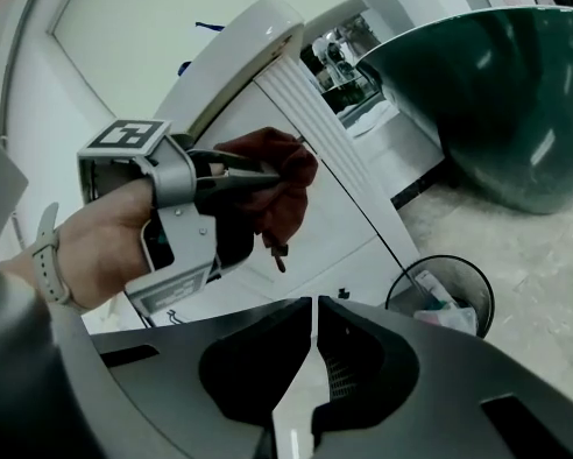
- Compared to the spot at pixel column 234, row 71, how much farther from the lens is the open waste bin at column 444, row 292?
- roughly 0.230 m
- Need depth of the spot at pixel column 263, row 128 from the camera.
- roughly 0.170 m
- depth from camera for the sink cabinet at column 312, row 138
- roughly 0.194 m
- From the camera, how far is the spot at pixel column 320, row 281?
- roughly 0.361 m
- Which is nearer to the camera, would you say: the spot at pixel column 409, row 112 or the spot at pixel column 296, row 92?
- the spot at pixel column 296, row 92
- closer one? the spot at pixel column 443, row 77 / the spot at pixel column 238, row 64
- the spot at pixel column 238, row 64
